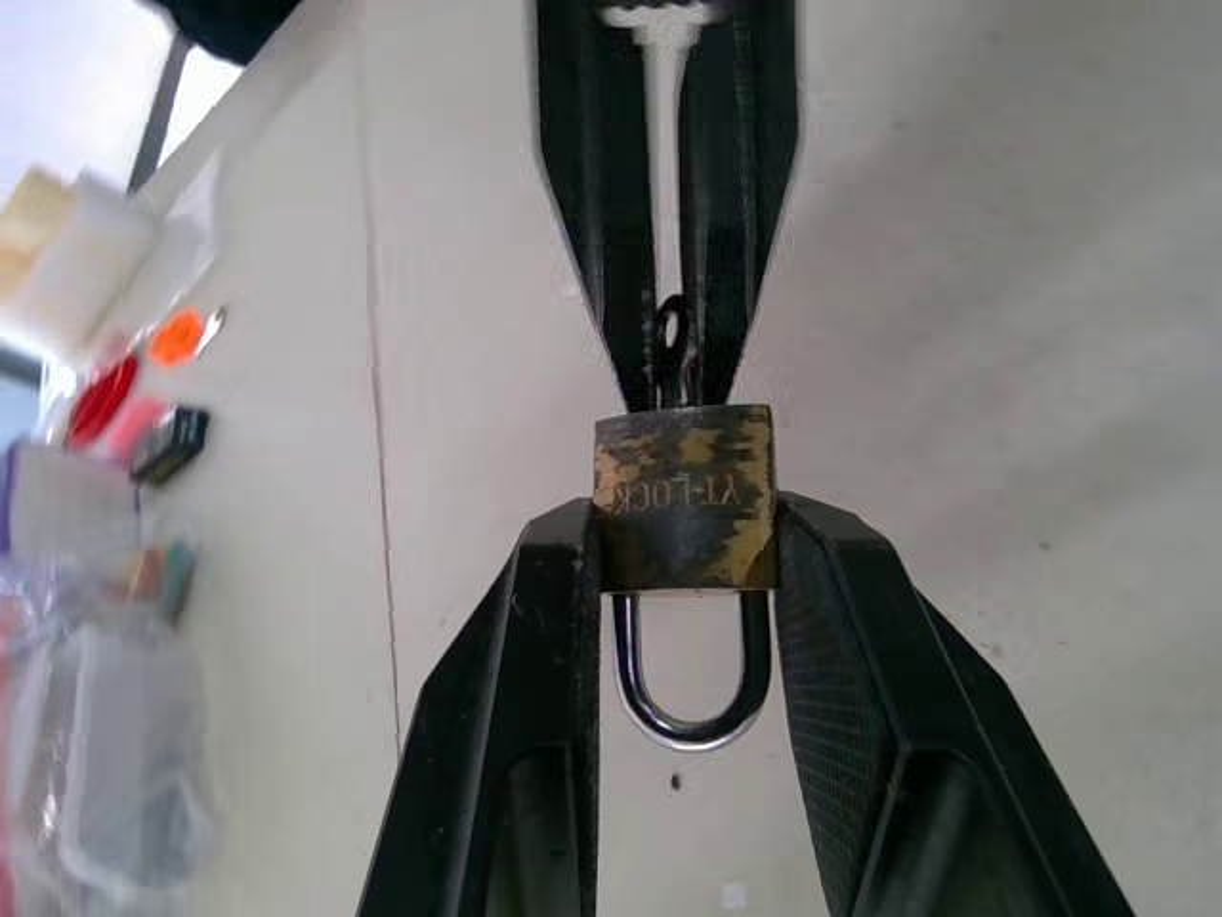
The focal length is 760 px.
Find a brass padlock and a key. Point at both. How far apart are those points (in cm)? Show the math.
Brass padlock: at (684, 497), depth ~ 9.4 cm
Key: at (669, 344), depth ~ 10.6 cm
Difference across the image ~ 2.1 cm
Depth difference = 10.6 - 9.4 = 1.2 cm
Total distance = sqrt(difference across the image**2 + depth difference**2) = sqrt(2.1**2 + 1.2**2) = 2.4 cm
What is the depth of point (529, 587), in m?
0.07
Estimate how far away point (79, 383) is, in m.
0.52
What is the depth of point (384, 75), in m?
0.42
